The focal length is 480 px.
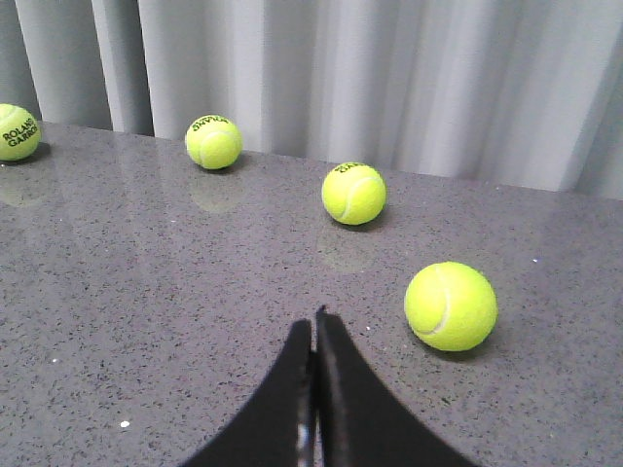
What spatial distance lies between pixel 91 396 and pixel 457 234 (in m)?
0.374

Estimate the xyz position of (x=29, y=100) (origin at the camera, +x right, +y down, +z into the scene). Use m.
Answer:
(-0.425, -0.186, 0.738)

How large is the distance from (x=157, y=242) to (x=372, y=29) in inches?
13.58

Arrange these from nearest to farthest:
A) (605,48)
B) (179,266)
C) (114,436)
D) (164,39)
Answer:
(114,436) < (179,266) < (605,48) < (164,39)

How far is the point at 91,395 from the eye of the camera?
323mm

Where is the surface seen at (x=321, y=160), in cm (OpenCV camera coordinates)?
(1.9, -8.8, 67.8)

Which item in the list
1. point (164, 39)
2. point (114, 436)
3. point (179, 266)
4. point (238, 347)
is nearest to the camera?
point (114, 436)

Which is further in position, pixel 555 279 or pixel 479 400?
pixel 555 279

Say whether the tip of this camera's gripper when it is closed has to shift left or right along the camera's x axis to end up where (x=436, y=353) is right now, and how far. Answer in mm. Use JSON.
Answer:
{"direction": "right", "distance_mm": 96}

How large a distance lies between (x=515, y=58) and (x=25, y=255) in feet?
1.870

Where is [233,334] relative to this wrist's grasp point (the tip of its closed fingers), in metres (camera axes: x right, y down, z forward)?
(-0.062, 0.056, 0.258)

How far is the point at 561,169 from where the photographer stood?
606 mm

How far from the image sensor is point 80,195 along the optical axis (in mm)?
541

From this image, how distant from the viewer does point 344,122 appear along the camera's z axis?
631mm

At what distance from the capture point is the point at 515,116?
0.613 metres

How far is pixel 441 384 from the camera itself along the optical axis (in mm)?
346

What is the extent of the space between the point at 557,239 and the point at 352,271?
9.33 inches

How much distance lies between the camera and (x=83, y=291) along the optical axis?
1.338 feet

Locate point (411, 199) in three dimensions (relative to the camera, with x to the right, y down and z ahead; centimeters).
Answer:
(12.4, -2.7, 57.6)

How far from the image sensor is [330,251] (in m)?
0.475

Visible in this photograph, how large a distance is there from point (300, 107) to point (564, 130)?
0.330m

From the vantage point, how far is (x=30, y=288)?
40.7 centimetres

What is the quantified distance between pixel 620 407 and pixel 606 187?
1.235ft

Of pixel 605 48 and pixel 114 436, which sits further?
pixel 605 48

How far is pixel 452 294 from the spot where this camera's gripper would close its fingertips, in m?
0.249

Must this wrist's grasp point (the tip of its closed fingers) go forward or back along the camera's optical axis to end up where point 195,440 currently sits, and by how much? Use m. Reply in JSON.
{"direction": "forward", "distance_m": 0.183}

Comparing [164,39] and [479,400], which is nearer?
[479,400]
